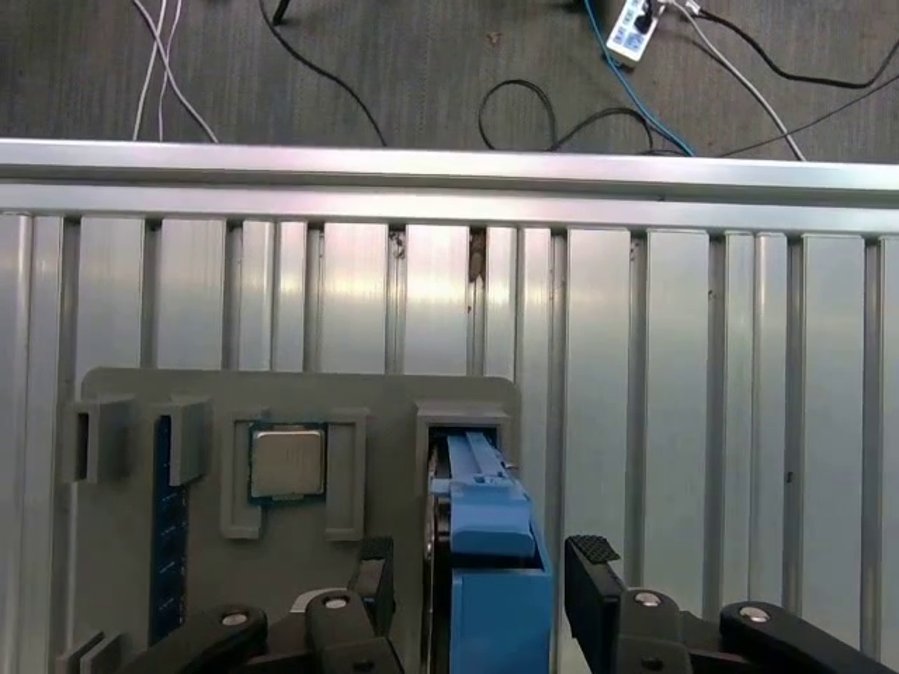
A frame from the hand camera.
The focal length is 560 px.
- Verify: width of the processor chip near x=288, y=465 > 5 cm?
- no
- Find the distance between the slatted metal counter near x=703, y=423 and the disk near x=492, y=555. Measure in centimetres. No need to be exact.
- 20 cm
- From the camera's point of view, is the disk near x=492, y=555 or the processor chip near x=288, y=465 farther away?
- the processor chip
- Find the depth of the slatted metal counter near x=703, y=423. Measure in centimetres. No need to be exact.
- 28 cm
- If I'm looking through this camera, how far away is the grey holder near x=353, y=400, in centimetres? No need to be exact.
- 26 cm
